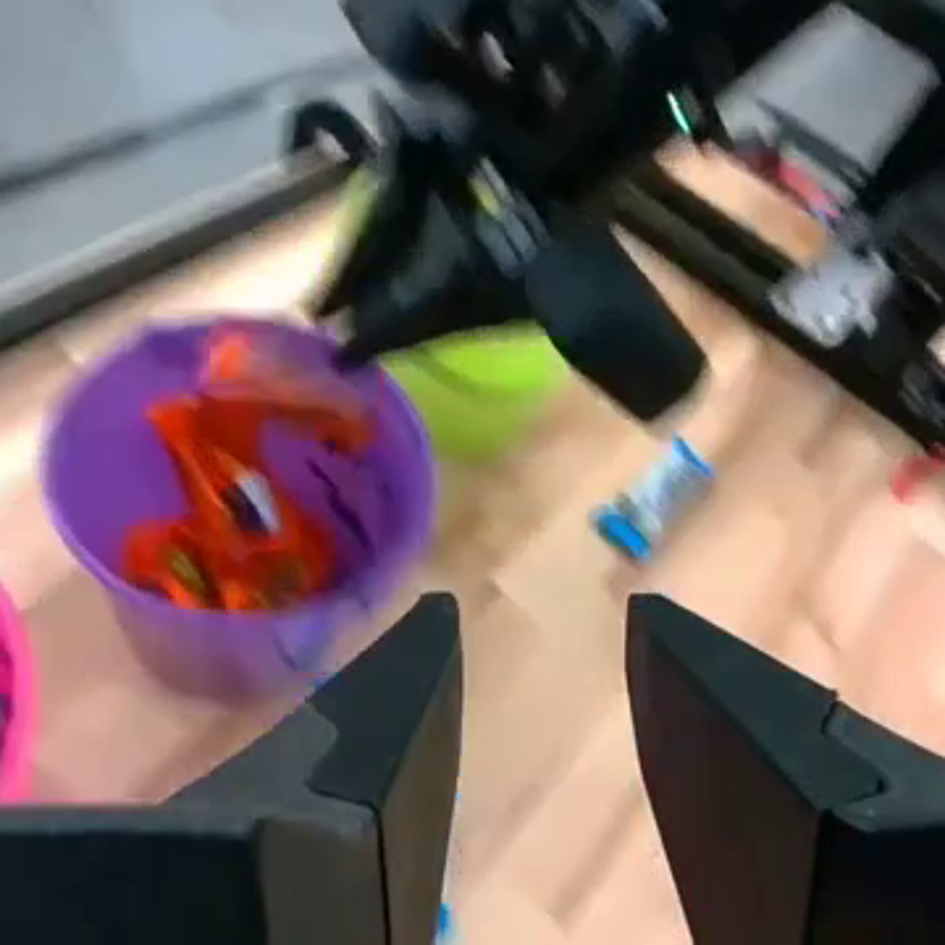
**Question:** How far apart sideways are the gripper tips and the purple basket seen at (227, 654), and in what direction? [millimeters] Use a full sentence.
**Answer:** The lateral move that lines the hand up with the purple basket seen at (227, 654) is 104 millimeters left.

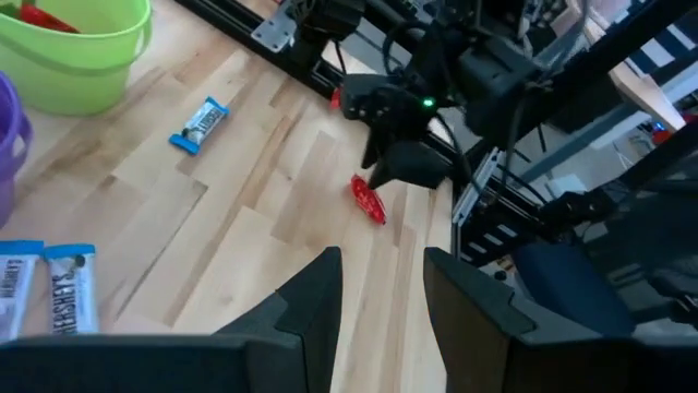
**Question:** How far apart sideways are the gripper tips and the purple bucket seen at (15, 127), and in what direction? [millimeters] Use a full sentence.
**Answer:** The lateral move that lines the hand up with the purple bucket seen at (15, 127) is 232 millimeters left.

